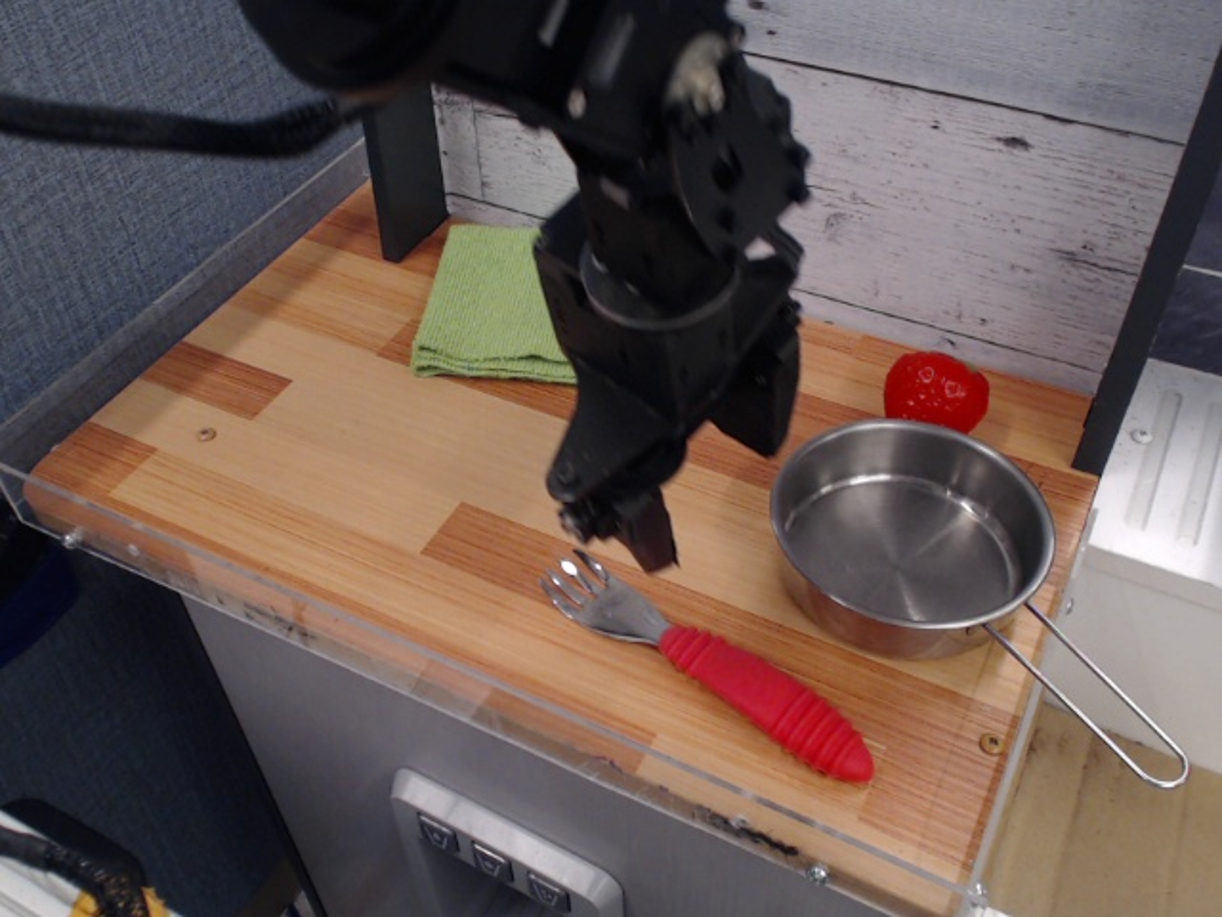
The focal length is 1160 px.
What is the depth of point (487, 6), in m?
0.187
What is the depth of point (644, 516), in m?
0.328
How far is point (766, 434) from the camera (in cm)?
37.8
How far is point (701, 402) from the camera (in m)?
0.322
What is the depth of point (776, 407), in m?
0.361
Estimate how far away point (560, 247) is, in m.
0.300
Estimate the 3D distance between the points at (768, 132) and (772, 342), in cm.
9.9
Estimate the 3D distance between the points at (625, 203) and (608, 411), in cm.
7.5
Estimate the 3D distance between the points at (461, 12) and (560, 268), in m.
0.137
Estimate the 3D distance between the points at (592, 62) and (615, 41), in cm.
0.6
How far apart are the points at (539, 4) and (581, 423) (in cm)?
14.3
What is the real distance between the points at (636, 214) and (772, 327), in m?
0.098
